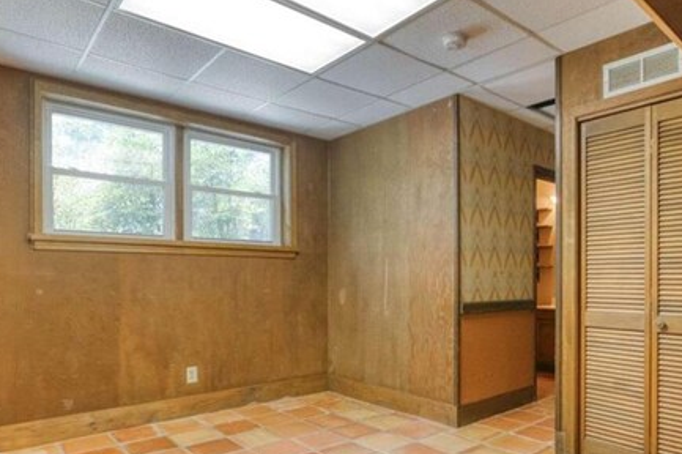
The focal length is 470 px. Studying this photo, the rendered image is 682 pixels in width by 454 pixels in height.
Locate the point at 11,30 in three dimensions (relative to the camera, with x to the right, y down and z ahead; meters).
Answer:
(-1.91, -1.13, 2.99)

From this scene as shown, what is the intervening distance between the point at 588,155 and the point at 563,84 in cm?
55

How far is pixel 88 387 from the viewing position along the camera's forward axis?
3563 millimetres

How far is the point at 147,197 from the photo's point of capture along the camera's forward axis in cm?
404

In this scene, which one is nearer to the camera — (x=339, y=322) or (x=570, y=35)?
(x=570, y=35)

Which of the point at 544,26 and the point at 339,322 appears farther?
the point at 339,322

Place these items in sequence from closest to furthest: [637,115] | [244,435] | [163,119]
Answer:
[637,115]
[244,435]
[163,119]

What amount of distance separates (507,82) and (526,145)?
1.00 meters

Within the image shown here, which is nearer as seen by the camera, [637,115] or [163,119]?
[637,115]

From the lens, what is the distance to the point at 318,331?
4.86 meters

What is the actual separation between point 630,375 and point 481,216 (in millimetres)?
1713

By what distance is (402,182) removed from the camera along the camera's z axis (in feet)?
14.0

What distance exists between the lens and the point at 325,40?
3.07 m

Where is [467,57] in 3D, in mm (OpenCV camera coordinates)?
(834, -1097, 3165)

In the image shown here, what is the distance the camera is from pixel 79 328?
11.8 feet

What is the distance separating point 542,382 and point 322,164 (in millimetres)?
3381

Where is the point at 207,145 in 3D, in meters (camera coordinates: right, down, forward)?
(-1.20, -0.71, 4.43)

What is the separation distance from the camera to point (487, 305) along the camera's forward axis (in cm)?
387

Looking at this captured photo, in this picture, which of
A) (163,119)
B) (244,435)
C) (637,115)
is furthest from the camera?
(163,119)

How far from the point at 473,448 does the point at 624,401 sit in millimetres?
1020

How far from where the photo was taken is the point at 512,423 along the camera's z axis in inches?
141

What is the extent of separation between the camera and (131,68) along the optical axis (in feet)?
11.4

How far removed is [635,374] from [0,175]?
13.9ft
